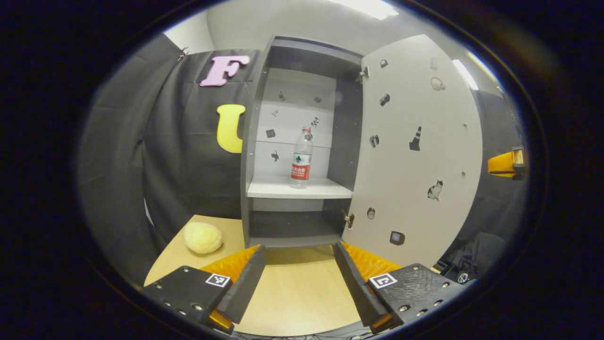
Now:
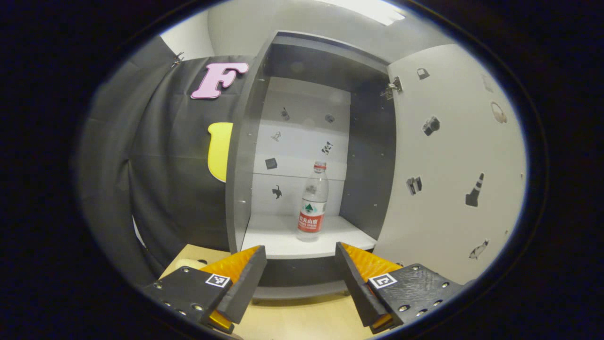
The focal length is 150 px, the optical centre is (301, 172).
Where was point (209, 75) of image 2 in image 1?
[215, 67]
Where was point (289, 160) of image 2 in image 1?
[285, 131]
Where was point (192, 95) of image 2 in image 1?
[201, 83]
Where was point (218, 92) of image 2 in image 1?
[224, 81]
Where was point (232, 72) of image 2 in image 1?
[236, 64]
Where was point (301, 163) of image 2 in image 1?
[295, 133]
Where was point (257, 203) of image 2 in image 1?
[259, 165]
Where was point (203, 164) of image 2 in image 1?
[213, 139]
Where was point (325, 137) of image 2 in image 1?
[314, 114]
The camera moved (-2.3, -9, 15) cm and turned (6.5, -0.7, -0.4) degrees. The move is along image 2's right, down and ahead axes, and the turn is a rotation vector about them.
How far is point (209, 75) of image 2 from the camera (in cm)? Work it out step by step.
Same point in image 1: (215, 67)
Lens distortion: too large to triangulate
Depth: about 58.5 cm
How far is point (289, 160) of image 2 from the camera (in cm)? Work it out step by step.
Same point in image 1: (285, 131)
Lens distortion: too large to triangulate
Depth: about 56.4 cm
